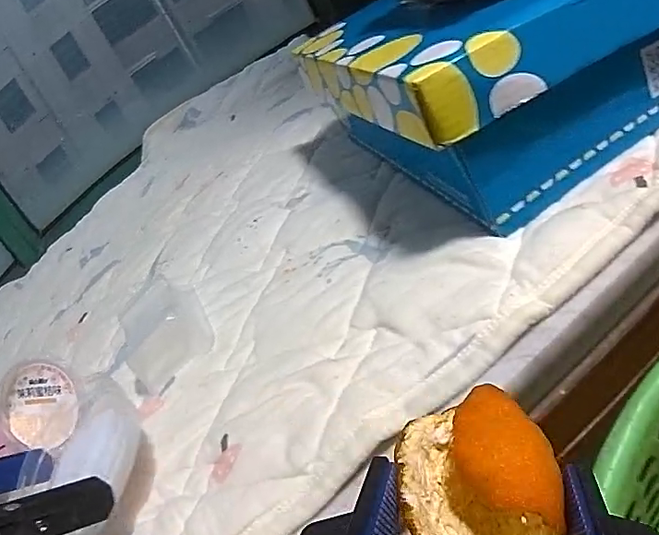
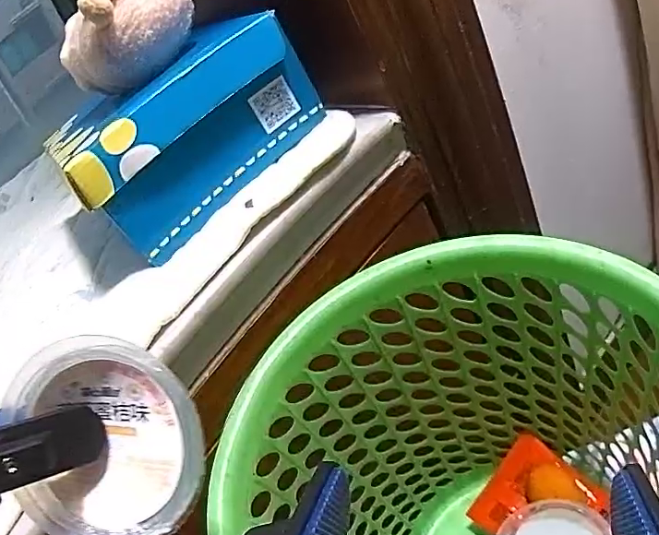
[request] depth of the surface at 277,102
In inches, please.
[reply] 14.1 in
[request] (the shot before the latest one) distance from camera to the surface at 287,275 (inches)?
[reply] 13.2 in
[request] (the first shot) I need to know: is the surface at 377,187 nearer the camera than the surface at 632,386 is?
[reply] No
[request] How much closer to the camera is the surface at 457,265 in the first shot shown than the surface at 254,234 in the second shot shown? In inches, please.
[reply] 3.1 in
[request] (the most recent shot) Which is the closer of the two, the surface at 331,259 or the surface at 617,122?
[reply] The surface at 331,259
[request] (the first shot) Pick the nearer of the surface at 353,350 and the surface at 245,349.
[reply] The surface at 353,350
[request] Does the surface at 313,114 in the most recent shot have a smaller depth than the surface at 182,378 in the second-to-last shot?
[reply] No
